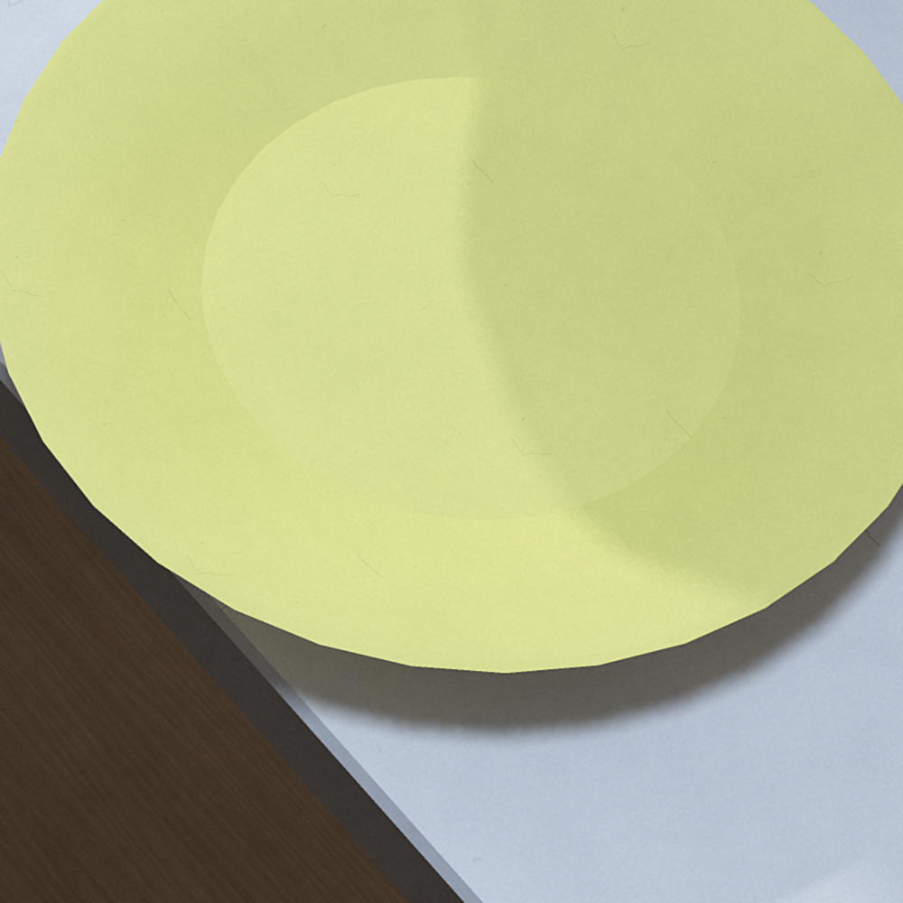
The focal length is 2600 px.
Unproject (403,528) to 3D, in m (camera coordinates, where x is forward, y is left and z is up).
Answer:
(0.504, 0.009, -0.015)

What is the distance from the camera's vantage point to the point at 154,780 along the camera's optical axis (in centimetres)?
128.6

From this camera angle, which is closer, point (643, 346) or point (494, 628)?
point (494, 628)

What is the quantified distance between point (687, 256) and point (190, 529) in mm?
128

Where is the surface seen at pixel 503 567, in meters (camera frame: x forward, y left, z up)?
(0.498, -0.010, -0.022)

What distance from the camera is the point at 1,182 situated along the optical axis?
0.521m

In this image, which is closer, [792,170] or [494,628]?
[494,628]

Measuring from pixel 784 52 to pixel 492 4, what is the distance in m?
0.065

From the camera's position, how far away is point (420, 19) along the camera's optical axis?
1.866 feet

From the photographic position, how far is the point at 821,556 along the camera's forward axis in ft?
1.607

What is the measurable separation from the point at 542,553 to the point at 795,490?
0.051 meters

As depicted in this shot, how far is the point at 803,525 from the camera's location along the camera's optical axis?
19.57 inches

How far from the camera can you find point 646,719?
0.494 metres

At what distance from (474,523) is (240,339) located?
2.47 inches

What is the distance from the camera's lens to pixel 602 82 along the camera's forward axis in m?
0.567

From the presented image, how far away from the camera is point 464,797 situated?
483 mm
